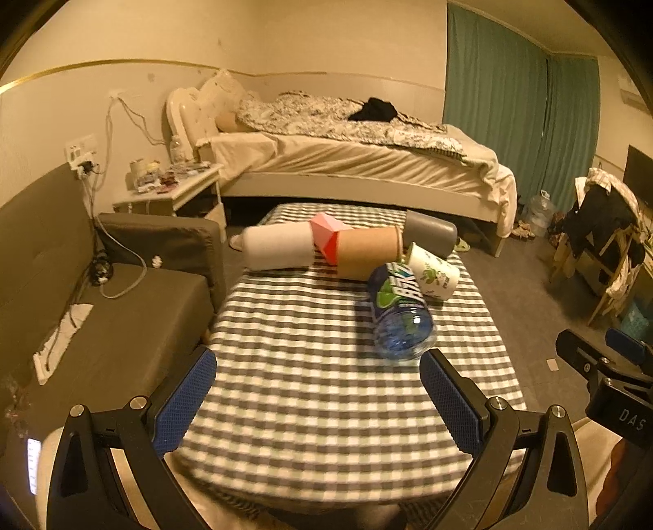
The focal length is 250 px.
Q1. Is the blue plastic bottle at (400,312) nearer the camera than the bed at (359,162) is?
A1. Yes

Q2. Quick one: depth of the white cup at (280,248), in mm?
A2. It's roughly 356 millimetres from the lens.

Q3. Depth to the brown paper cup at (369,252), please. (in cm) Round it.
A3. I'd estimate 33 centimetres.

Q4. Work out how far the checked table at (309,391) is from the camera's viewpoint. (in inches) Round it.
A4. Its depth is about 9 inches.

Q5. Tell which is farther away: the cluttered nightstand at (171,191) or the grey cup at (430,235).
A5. Probably the cluttered nightstand.

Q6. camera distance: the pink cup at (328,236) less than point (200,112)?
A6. Yes

